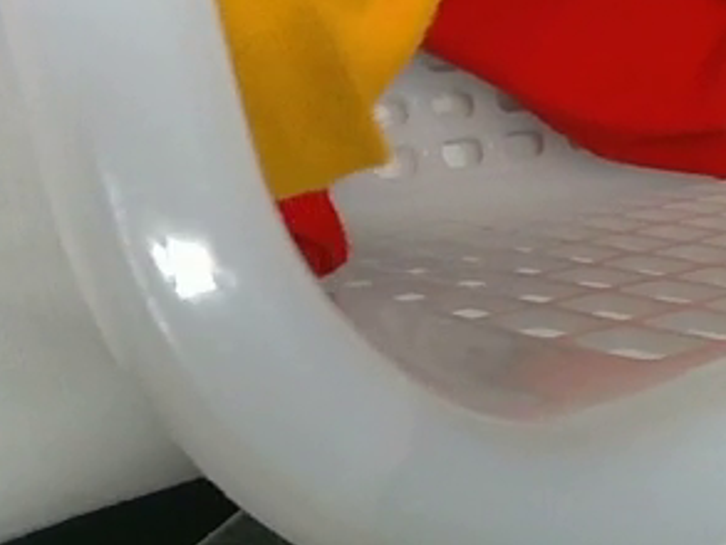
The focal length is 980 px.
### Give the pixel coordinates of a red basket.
not found

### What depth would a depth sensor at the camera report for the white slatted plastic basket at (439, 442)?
about 7 cm

